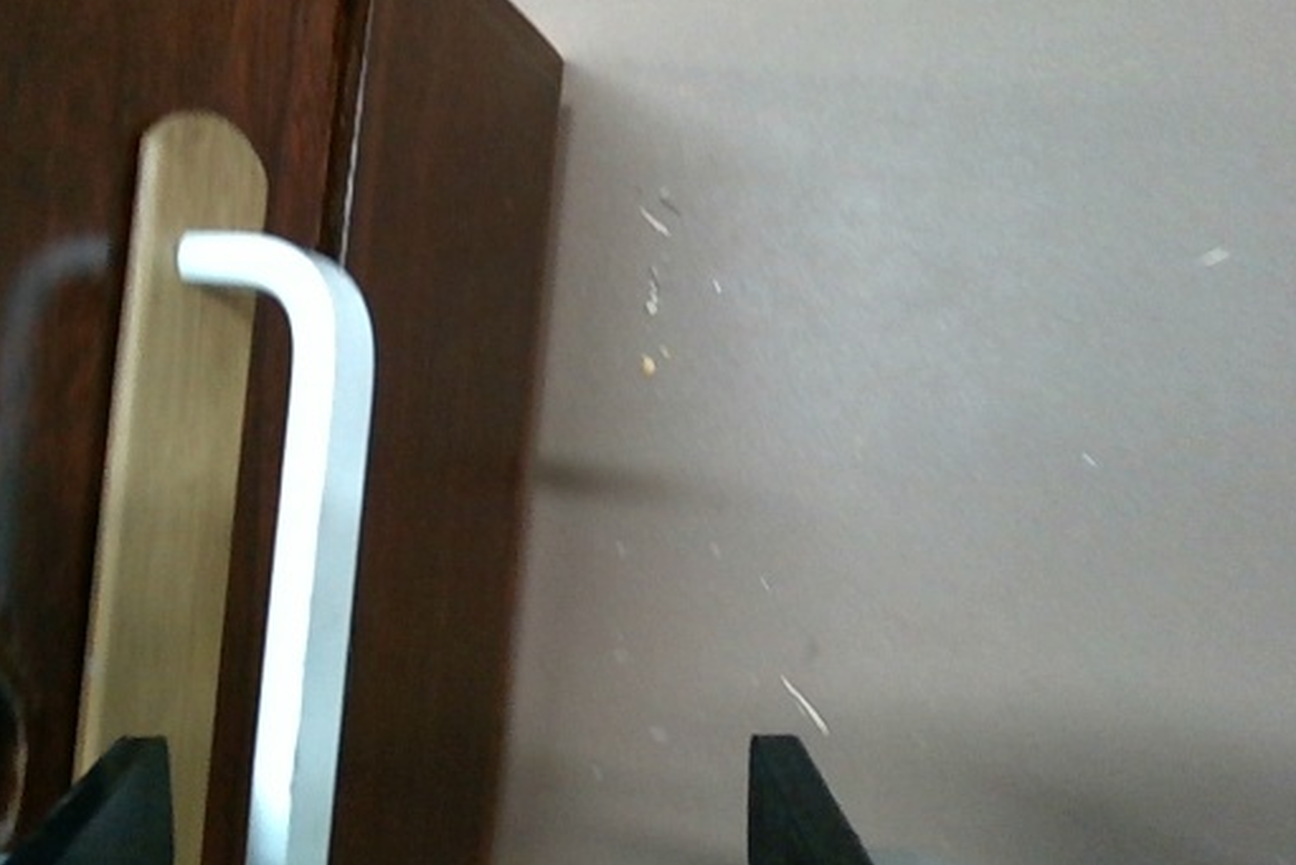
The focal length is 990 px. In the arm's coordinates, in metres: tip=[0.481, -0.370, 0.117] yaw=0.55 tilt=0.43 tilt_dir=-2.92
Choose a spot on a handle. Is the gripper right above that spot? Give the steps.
Handle: pixel (325, 490)
Spot straight below the gripper: (665, 634)
Gap right in the picture: about -0.005 m
Gap up in the picture: about 0.049 m
Picture right, in the arm's axes = (cos(yaw), sin(yaw)) = (cos(0.55), sin(0.55)) = (0.853, 0.523)
Picture up, in the arm's axes = (-sin(yaw), cos(yaw)) = (-0.523, 0.853)
Move = gap right * picture right + gap up * picture up = -0.005 * (0.853, 0.523) + 0.049 * (-0.523, 0.853) = (-0.030, 0.039) m
Target = tip + move = (0.481, -0.370) + (-0.030, 0.039) = (0.451, -0.331) m
Length of the move = sqrt((-0.030)^2 + 0.039^2) = 0.049 m
Lined up (within 0.02 m)? 0.049 >= 0.02, so no
